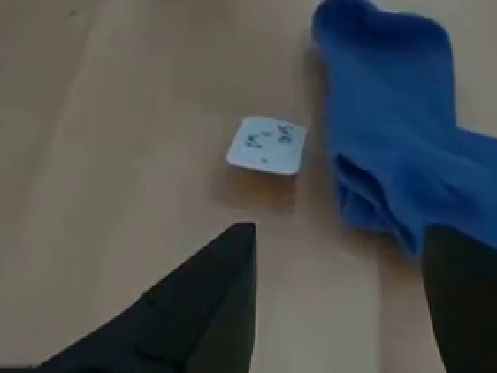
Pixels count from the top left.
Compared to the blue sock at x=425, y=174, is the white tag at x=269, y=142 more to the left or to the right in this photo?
left
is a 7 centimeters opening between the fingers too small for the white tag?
no
